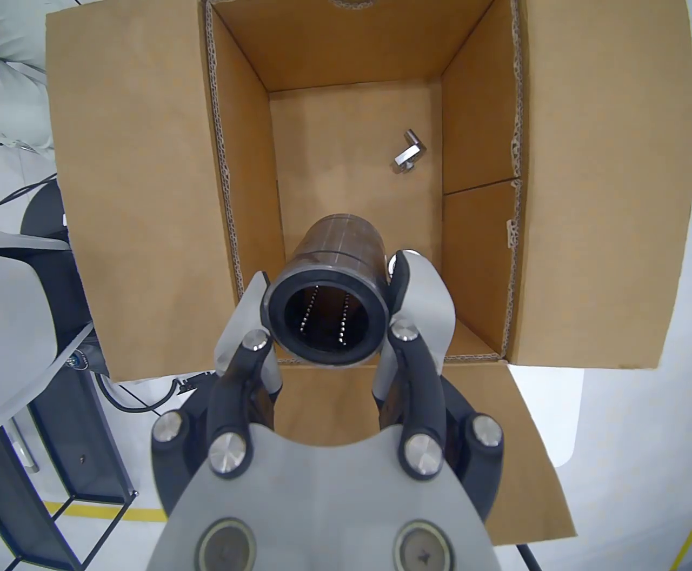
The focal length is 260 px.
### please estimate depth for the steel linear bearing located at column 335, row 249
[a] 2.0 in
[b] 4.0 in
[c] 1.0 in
[b]

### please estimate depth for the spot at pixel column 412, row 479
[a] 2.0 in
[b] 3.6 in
[a]

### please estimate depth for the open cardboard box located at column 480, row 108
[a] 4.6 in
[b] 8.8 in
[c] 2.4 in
[b]

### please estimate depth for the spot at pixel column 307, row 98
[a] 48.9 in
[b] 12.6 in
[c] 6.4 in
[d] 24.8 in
[b]

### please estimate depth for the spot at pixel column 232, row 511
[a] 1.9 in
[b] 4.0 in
[a]

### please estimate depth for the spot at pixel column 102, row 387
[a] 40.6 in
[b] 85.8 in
[a]

